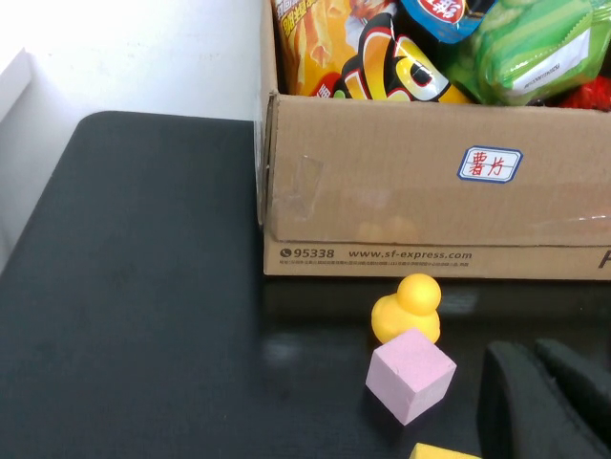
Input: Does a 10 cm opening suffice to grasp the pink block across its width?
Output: Yes.
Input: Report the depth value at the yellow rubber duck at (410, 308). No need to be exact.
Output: 39 cm.
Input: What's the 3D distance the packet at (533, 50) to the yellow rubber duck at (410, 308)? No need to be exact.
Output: 18 cm.
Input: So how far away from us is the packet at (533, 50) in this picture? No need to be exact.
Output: 33 cm.
